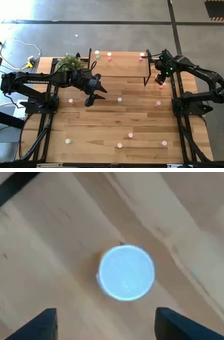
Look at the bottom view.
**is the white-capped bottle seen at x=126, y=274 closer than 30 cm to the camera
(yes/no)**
yes

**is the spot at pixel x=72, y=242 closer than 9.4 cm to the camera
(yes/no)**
no

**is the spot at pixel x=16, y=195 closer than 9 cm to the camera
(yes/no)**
no

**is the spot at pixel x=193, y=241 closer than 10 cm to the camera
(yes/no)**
no

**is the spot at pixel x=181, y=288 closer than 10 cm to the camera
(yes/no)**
no

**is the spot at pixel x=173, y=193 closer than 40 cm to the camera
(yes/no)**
yes

